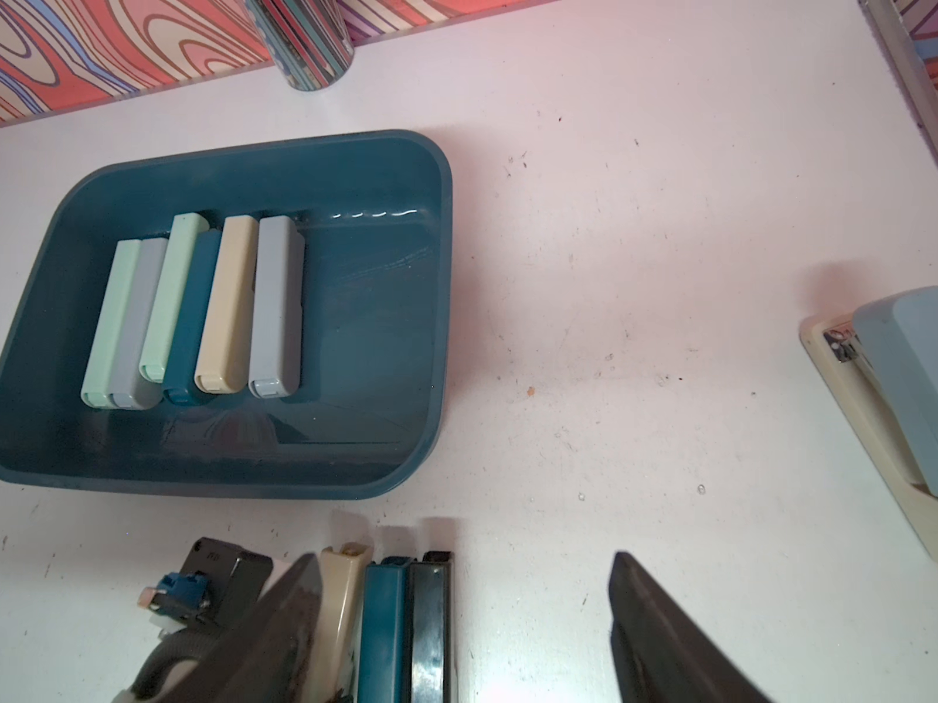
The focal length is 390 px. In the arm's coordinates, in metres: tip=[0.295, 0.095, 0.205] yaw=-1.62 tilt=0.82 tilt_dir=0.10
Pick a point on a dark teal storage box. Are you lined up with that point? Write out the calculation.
Dark teal storage box: at (340, 440)
Going straight down, the gripper lands at: (517, 527)
Gap right in the picture ≈ -0.136 m
Gap up in the picture ≈ 0.057 m
Picture right, in the arm's axes = (cos(yaw), sin(yaw)) = (cos(-1.62), sin(-1.62)) = (-0.049, -0.999)
Picture up, in the arm's axes = (-sin(yaw), cos(yaw)) = (0.999, -0.049)
Move = gap right * picture right + gap up * picture up = -0.136 * (-0.049, -0.999) + 0.057 * (0.999, -0.049) = (0.064, 0.133) m
Goal = tip + move = (0.295, 0.095) + (0.064, 0.133) = (0.359, 0.228) m
Distance to move = sqrt(0.064^2 + 0.133^2) = 0.148 m
Lined up (within 0.02 m)? 0.148 >= 0.02, so no
